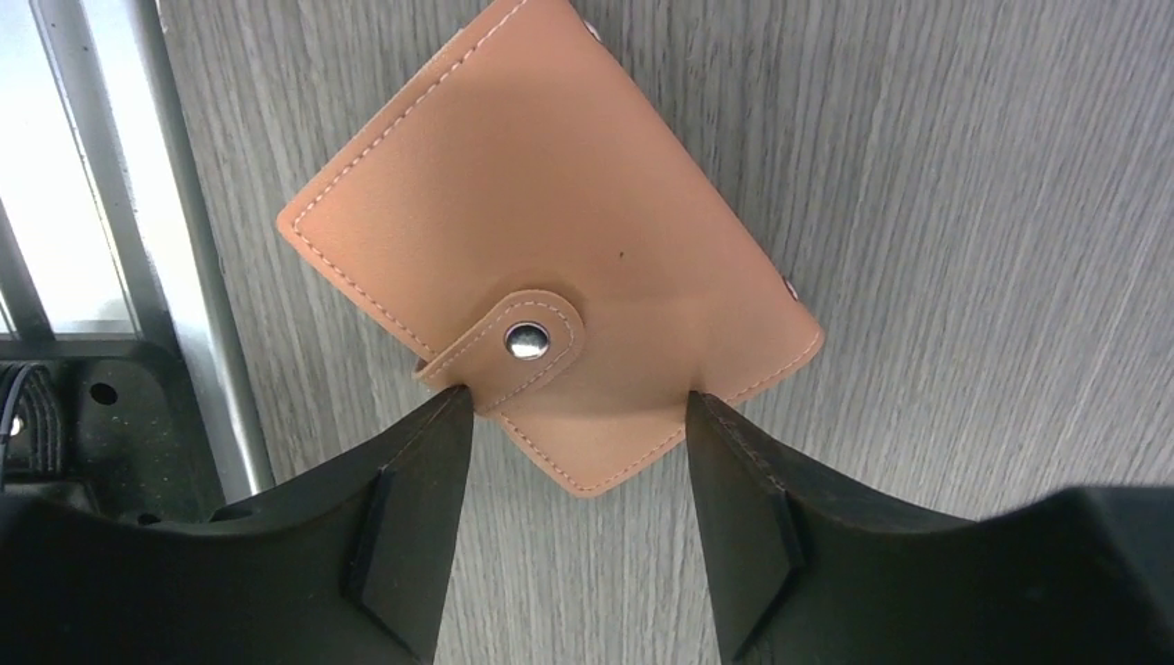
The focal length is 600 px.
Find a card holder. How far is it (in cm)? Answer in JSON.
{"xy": [515, 220], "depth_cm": 12.5}
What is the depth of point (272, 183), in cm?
13.7
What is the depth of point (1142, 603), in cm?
3.2
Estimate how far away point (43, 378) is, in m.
0.14
